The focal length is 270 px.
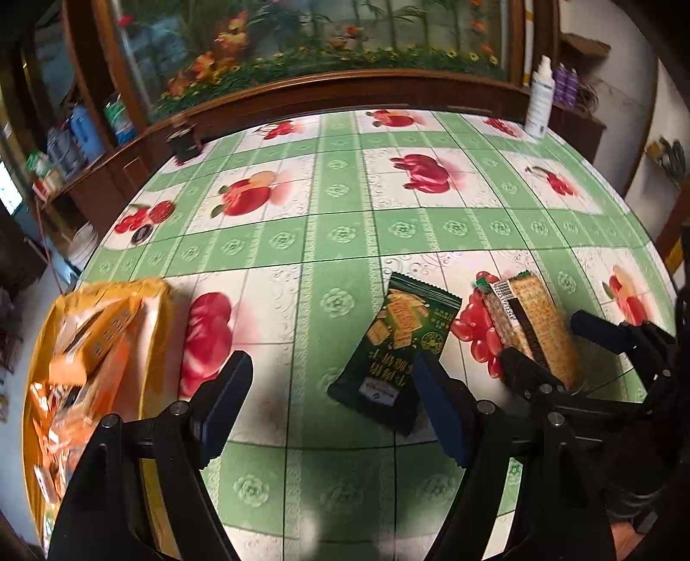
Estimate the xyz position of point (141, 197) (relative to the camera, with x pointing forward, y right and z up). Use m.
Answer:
(0.337, -0.312, 0.140)

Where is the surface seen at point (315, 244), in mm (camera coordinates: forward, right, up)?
(219, -13, 32)

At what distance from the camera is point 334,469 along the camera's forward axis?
11.9 cm

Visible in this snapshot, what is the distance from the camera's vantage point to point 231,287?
0.204 metres

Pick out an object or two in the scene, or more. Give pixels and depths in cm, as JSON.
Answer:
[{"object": "yellow bag", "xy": [160, 297], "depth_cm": 15.7}, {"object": "dark green snack packet", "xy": [395, 345], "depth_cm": 14.8}]

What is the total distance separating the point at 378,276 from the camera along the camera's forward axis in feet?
0.628

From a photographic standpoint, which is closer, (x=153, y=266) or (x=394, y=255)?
(x=394, y=255)

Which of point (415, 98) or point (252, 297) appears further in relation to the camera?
point (415, 98)

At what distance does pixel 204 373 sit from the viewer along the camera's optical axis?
16.2cm

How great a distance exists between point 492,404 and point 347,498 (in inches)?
3.70

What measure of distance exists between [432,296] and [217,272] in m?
0.173

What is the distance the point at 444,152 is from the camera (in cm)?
29.7

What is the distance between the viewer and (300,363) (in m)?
0.160

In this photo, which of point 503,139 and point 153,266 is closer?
point 153,266

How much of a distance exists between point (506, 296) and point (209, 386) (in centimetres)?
16.7

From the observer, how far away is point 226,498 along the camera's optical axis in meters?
0.110

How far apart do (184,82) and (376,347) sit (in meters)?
1.319

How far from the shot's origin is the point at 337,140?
0.342 m
